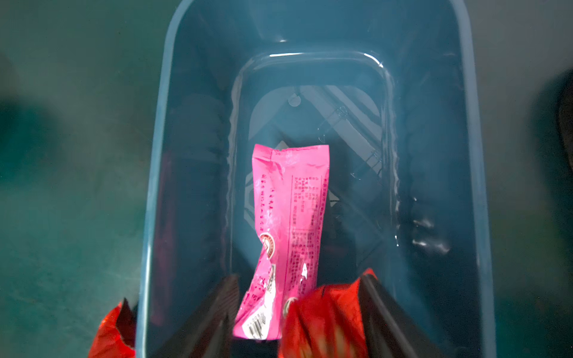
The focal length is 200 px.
The lateral correction needed for the crinkly red tea bag at [326, 319] is to the right.
In the gripper frame, the crinkly red tea bag at [326, 319]'s up/down displacement from the approach line is 2.0 centimetres down.
